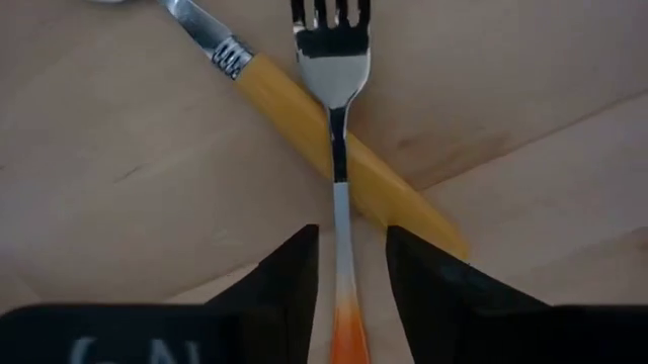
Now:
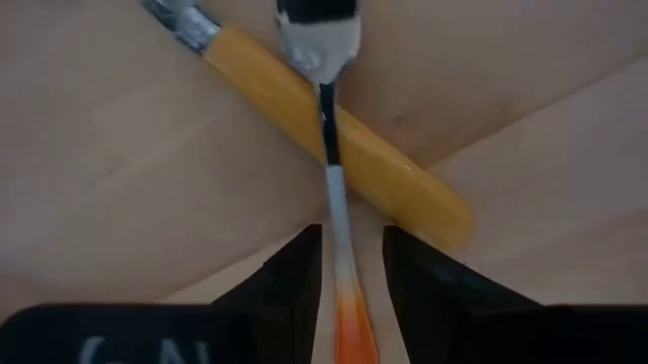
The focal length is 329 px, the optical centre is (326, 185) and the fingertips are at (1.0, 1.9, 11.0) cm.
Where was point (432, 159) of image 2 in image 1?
[425, 184]
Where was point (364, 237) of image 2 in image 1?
[363, 253]
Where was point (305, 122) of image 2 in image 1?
[317, 142]
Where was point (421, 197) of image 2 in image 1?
[415, 218]
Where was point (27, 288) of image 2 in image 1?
[27, 280]
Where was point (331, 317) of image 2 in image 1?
[328, 325]
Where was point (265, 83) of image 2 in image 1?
[284, 106]
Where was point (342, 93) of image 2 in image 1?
[351, 118]
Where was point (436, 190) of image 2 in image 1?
[429, 212]
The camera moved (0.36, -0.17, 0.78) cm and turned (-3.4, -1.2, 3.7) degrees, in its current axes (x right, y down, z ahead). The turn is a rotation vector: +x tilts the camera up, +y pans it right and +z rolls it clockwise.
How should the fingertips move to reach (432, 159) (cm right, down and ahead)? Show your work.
In image 1: (425, 184)
Lens distortion: small
Corrected for the turn = (425, 184) rotated by (3.4, 1.2, -3.7) degrees = (432, 158)
Parallax in y = 158 − 159 = -1 px, too small to triangulate
Estimated depth ≈ 10.2 cm
Right of the camera = (x − centre x) × depth ÷ focal length = (432 − 326) × 10.2 ÷ 329 = 3.3 cm
Down from the camera = (y − centre y) × depth ÷ focal length = (159 − 185) × 10.2 ÷ 329 = -0.8 cm
Offset = (right, down, depth) − fingertips = (3.3, -0.8, 10.2) − (1.0, 1.9, 11.0) = (2.3, -2.7, -0.8) cm
Between the fingers? no
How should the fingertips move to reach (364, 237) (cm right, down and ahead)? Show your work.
In image 1: (363, 253)
Lens distortion: small
Corrected for the turn = (363, 253) rotated by (3.4, 1.2, -3.7) degrees = (373, 230)
Parallax in x = 373 − 364 = 9 px, too small to triangulate
Estimated depth ≈ 11.1 cm
Right of the camera = (x − centre x) × depth ÷ focal length = (364 − 326) × 11.1 ÷ 329 = 1.3 cm
Down from the camera = (y − centre y) × depth ÷ focal length = (237 − 185) × 11.1 ÷ 329 = 1.8 cm
Offset = (right, down, depth) − fingertips = (1.3, 1.8, 11.1) − (1.0, 1.9, 11.0) = (0.3, -0.1, 0.1) cm
Between the fingers? yes
